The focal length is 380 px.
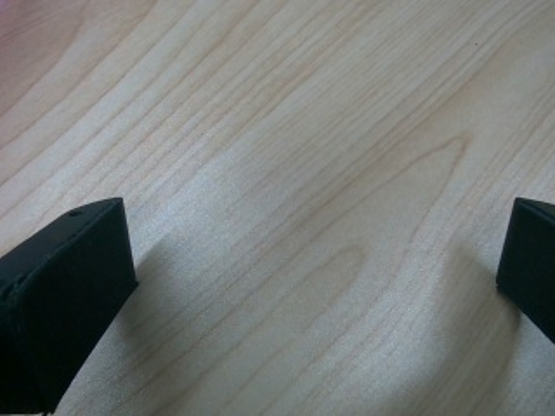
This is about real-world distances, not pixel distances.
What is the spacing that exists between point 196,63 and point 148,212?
0.056m

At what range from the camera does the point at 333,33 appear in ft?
0.443

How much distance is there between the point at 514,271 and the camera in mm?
80

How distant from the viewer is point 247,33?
0.135m

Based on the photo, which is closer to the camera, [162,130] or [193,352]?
[193,352]

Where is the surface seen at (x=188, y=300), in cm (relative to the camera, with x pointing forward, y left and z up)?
(9.8, 2.3, -2.4)

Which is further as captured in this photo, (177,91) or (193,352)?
(177,91)

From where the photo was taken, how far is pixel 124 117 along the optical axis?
0.398 feet

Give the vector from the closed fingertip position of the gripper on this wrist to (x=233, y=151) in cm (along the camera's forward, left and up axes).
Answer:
(0.2, 2.5, 2.5)

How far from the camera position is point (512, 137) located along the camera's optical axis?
0.382 ft

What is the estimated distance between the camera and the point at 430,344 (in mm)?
93

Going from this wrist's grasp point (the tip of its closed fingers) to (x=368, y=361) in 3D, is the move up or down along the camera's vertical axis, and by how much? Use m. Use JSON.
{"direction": "down", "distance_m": 0.030}

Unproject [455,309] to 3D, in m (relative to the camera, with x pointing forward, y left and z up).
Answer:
(0.096, -0.046, -0.026)

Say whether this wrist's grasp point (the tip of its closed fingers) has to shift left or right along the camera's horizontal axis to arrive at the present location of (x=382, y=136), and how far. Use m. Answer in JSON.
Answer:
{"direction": "right", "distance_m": 0.021}

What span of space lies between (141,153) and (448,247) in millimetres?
94

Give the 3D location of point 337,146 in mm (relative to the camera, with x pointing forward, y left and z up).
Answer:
(116, -18, 19)

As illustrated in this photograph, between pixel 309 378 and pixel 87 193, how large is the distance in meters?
0.080

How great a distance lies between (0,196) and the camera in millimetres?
110

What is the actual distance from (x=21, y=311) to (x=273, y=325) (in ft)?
0.182

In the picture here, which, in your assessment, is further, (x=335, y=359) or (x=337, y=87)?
(x=337, y=87)

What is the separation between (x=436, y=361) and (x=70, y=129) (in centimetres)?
12.5

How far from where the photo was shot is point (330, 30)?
13.6 centimetres

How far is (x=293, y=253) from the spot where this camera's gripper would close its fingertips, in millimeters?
14

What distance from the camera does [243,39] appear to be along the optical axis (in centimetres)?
13.4

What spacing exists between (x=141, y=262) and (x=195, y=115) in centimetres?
4.9
